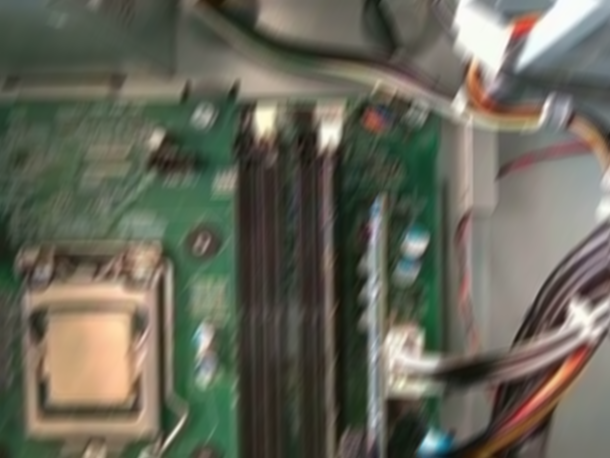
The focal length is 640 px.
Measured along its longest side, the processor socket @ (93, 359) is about 0.067 m.
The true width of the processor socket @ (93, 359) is 0.047 m.
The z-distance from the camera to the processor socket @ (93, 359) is 0.215 m.
